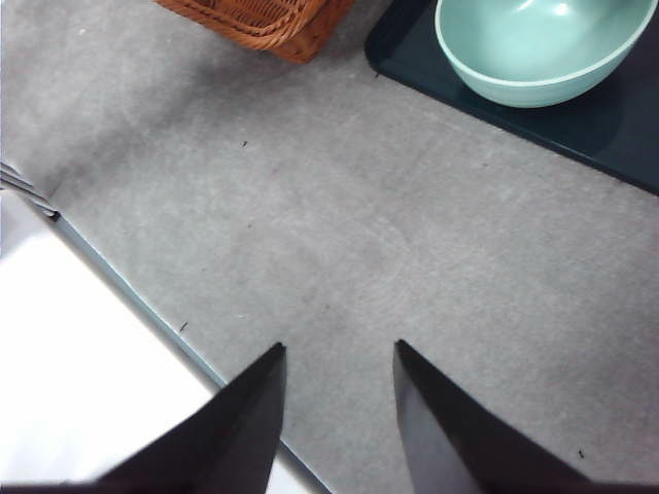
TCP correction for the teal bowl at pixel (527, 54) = Right by 0.13 metres / up by 0.08 metres
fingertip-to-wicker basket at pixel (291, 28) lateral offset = Left by 0.03 metres
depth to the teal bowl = 0.32 metres
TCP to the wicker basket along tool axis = 0.26 metres
